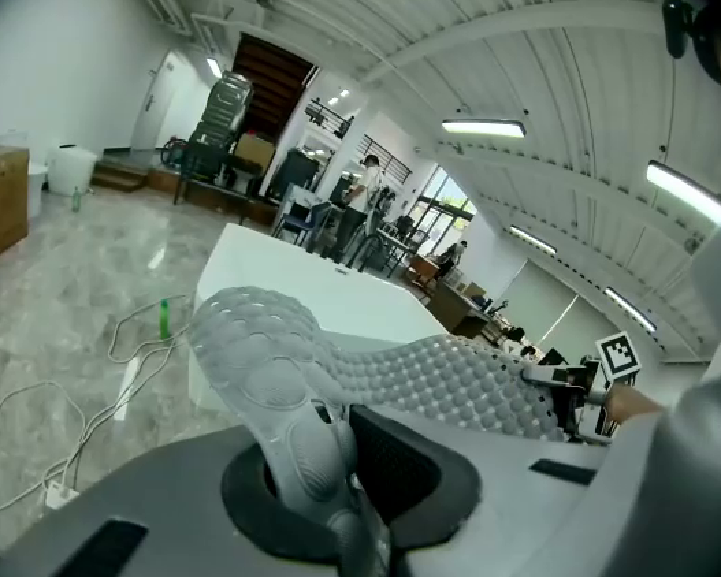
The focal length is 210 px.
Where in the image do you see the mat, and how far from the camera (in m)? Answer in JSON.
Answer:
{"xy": [316, 276], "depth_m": 1.200}

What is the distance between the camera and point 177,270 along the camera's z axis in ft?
3.965

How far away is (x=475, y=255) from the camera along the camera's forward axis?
5552mm

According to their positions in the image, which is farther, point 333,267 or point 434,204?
point 434,204

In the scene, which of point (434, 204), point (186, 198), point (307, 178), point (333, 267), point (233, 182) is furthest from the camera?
point (434, 204)

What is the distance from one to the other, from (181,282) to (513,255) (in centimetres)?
690.0

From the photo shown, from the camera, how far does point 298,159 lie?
301.3 centimetres

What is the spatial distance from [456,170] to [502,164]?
1.577m

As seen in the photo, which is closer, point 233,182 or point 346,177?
point 233,182

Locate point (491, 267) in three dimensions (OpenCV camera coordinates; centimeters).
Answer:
(372.9, -63.7, 542.0)

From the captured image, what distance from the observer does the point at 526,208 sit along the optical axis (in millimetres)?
3570

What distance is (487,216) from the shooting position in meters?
4.875

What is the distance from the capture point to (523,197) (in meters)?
3.288

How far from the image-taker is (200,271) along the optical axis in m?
1.363

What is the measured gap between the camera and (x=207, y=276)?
20.53 inches

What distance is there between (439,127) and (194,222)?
13.017 ft

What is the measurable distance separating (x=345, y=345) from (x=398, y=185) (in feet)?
18.699

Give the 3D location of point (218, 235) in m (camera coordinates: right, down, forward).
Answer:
(-1.591, -0.623, 2.005)
